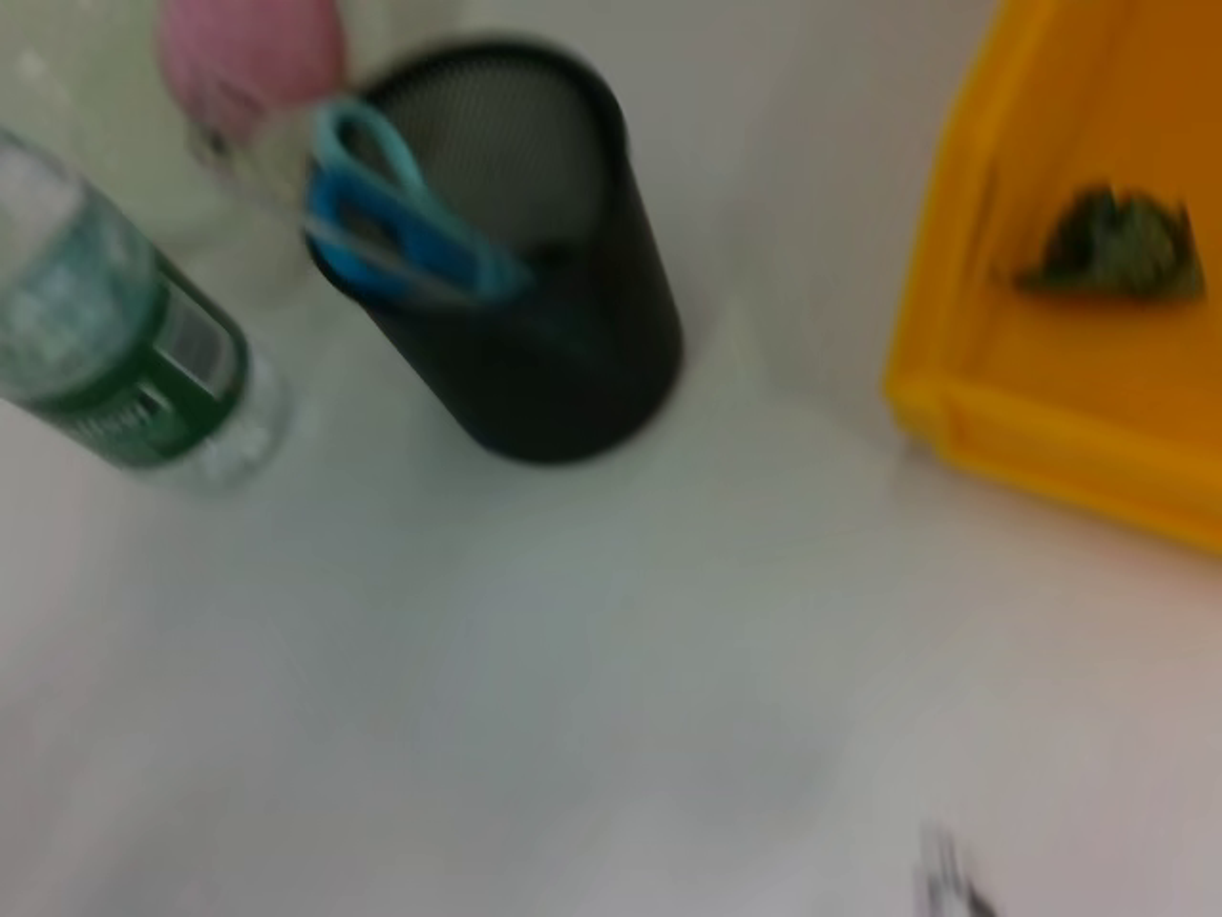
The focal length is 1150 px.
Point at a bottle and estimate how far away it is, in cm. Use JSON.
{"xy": [121, 354], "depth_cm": 31.0}
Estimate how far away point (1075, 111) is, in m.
0.35
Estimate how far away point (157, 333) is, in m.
0.32
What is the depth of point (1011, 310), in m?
0.34
